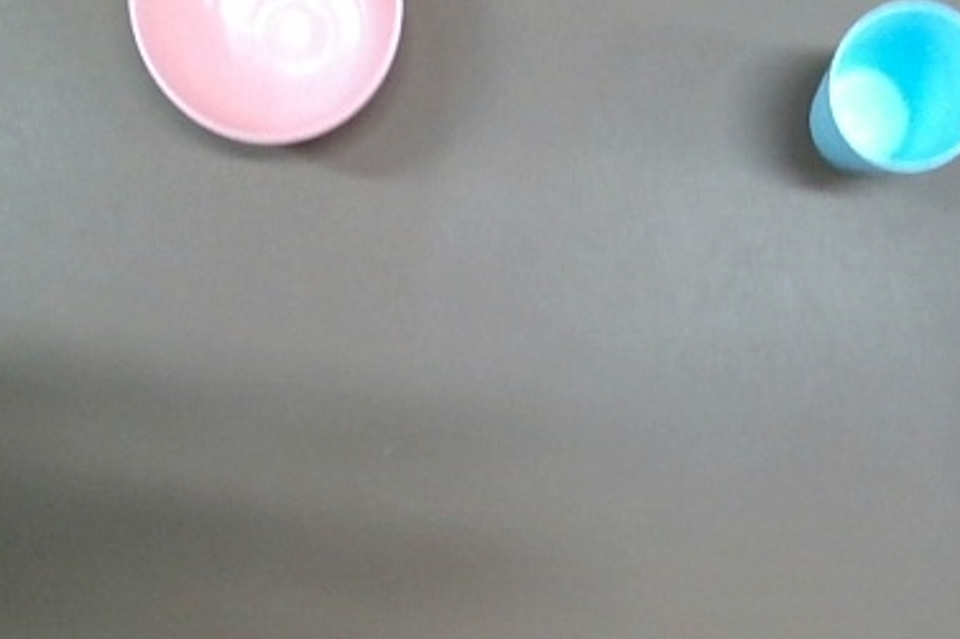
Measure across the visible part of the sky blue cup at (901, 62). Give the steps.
Actual span ≈ 8.4 cm
Edge pixels: (901, 1), (901, 172)
Span in the image = 172 - 1 = 171 px
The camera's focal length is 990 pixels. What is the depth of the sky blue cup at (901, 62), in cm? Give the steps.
Distance from the camera = focal length · actual span / span in the image = 990 · 8.4 / 171 = 48.6 cm
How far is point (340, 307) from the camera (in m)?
0.552
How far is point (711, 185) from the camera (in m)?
0.545
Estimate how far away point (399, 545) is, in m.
0.568
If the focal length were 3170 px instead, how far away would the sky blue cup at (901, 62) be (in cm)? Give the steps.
Distance from the camera = focal length · actual span / span in the image = 3170 · 8.4 / 171 = 155.7 cm
